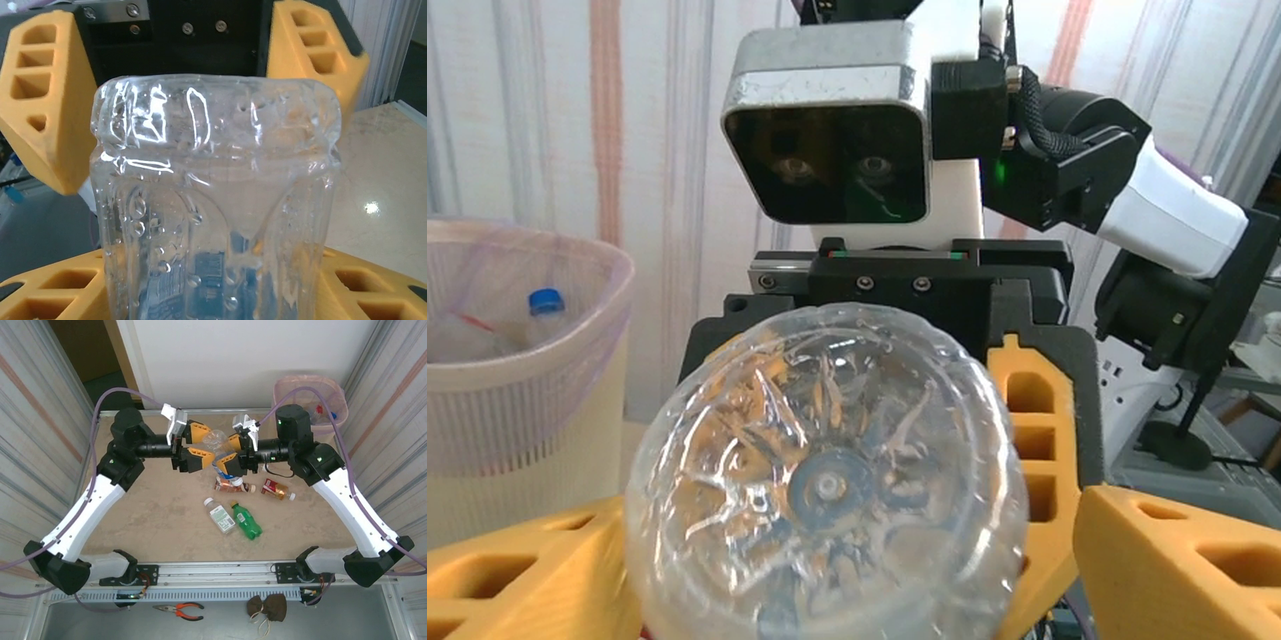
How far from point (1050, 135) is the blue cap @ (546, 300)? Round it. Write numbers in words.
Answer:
Twenty inches.
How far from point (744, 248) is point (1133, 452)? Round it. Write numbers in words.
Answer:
Twenty-seven inches.
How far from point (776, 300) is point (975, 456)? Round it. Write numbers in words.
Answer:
Four inches.
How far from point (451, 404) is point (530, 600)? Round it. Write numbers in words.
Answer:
Fourteen inches.
